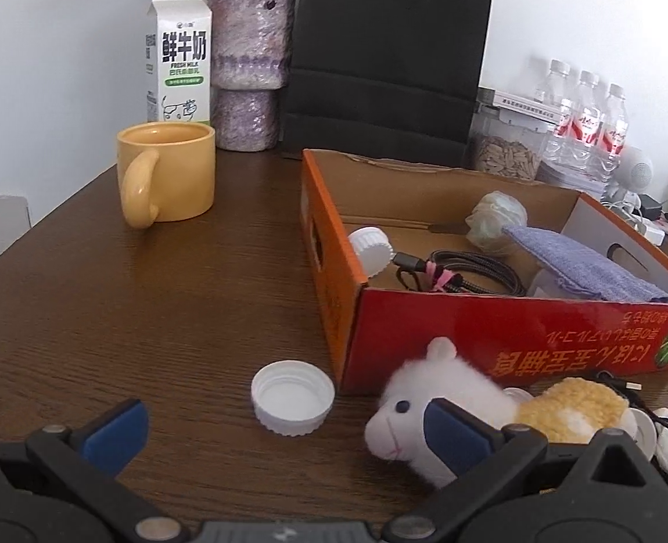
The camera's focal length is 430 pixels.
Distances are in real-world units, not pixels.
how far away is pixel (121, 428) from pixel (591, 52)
Around 0.816 m, point to point.

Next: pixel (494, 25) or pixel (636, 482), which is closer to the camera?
Pixel (636, 482) is in front.

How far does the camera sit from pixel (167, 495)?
Around 0.161 m.

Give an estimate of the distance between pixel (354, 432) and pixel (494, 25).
About 0.654 m, straight-line.

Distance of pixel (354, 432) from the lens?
Close to 0.210 m.

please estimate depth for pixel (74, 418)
Close to 0.183 m.

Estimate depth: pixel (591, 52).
Pixel (591, 52) sits about 0.582 m away.

